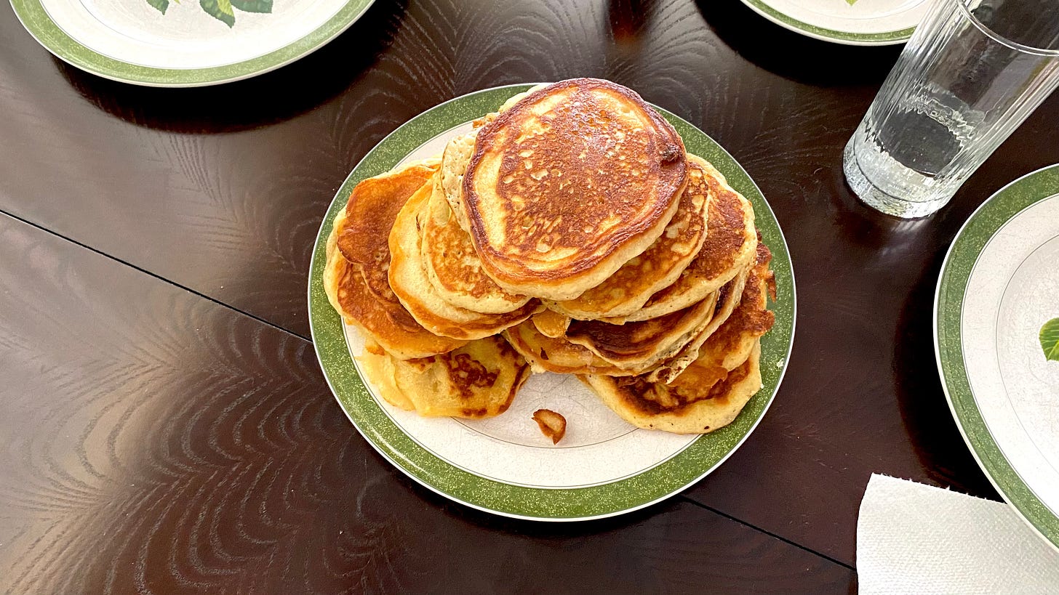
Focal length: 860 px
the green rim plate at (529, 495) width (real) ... 261 mm
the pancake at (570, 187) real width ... 115 mm
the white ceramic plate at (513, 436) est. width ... 246 mm
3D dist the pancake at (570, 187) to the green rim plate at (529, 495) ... 164 mm
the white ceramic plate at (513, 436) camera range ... 472 mm
